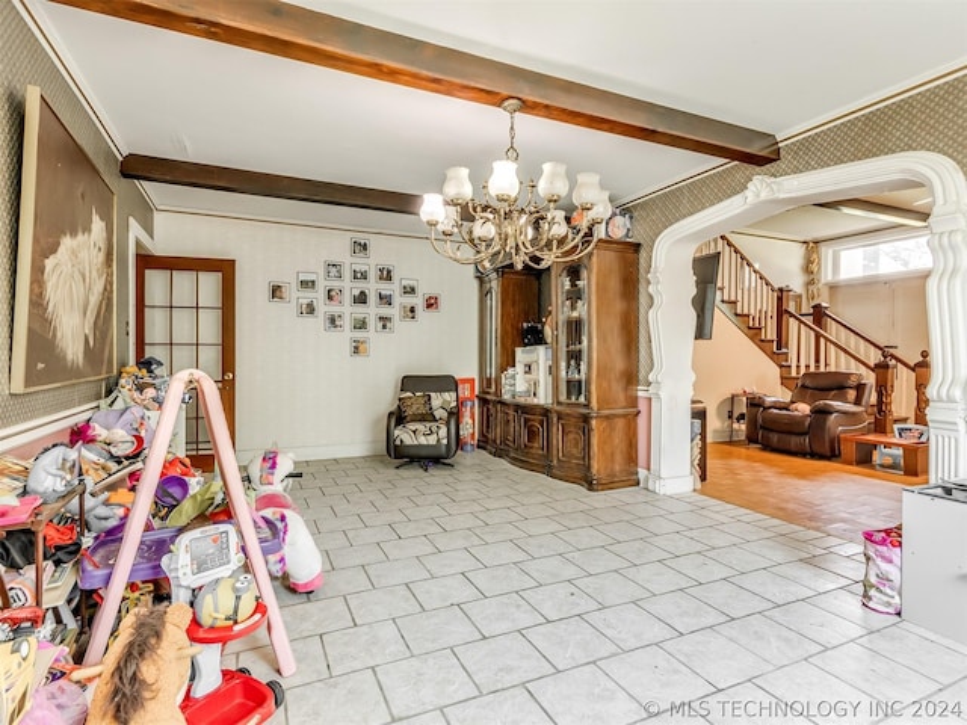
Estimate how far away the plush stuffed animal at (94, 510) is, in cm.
200.0
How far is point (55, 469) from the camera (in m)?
1.631
